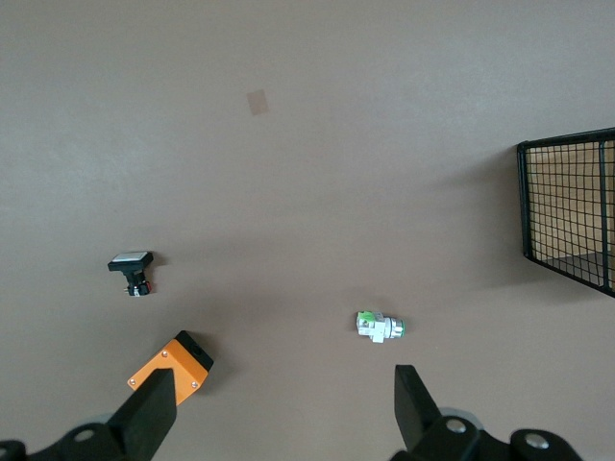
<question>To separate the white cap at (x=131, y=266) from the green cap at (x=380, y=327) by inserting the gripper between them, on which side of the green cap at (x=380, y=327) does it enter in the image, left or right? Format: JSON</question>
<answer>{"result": "left"}</answer>
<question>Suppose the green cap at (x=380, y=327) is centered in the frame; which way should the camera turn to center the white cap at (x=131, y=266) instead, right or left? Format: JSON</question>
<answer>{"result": "left"}</answer>
